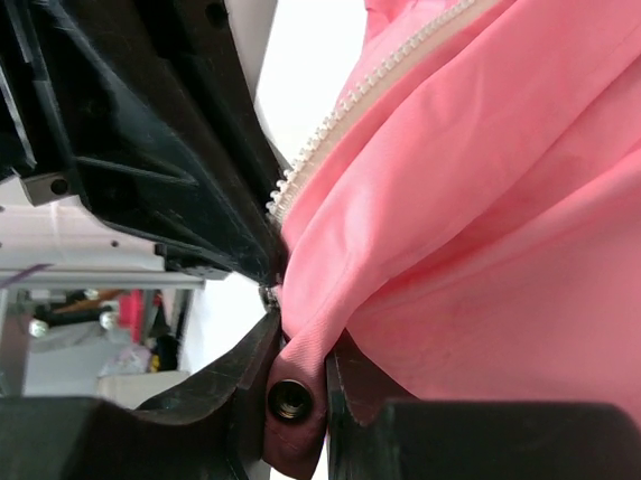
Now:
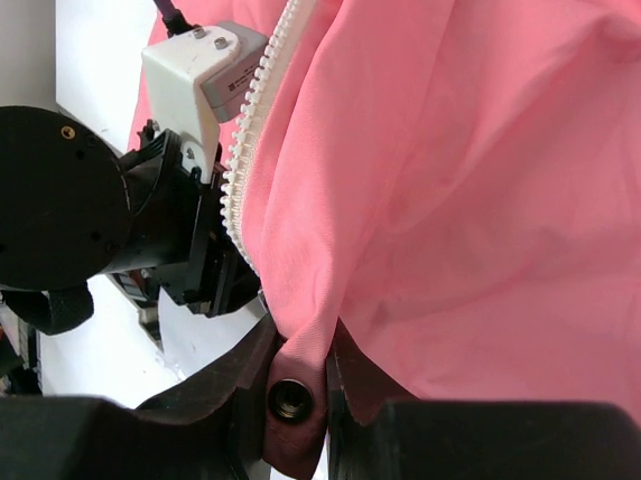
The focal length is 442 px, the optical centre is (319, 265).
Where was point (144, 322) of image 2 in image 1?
hidden
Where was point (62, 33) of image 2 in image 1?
[268, 57]
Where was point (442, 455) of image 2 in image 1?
on the gripper
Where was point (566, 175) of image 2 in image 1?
out of view
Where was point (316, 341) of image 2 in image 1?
moved
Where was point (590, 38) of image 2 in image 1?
out of view
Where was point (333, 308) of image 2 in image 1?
moved
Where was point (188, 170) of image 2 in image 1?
hidden
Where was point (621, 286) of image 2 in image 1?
out of view
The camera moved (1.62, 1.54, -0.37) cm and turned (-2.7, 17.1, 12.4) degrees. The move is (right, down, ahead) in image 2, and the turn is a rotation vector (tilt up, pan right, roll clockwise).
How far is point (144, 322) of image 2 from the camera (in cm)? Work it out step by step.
In image 1: hidden, so can't triangulate
Depth ~ 53.0 cm
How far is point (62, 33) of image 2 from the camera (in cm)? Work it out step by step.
In image 1: (268, 57)
Lens distortion: small
Corrected for the turn = (268, 57) rotated by (2.7, -17.1, -12.4) degrees = (69, 41)
Disparity in y = 41 - 33 = 8 px, too small to triangulate
Depth ~ 55.8 cm
